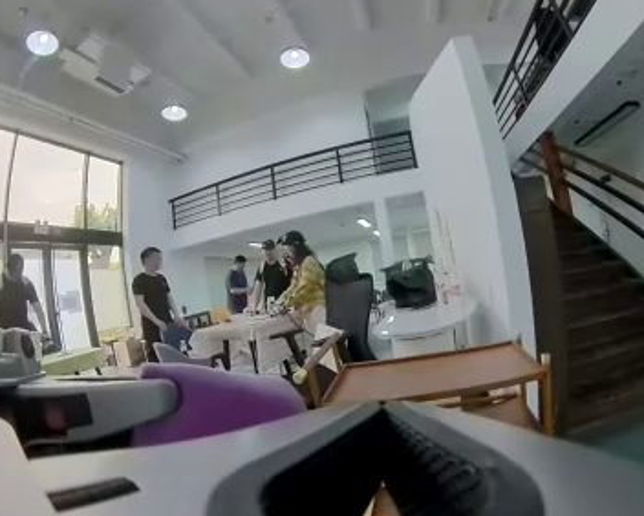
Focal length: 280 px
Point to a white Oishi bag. No white Oishi bag visible
Compute the depth of the cloth at x=191, y=405 in camera coordinates. Write numbers in words. Seven inches
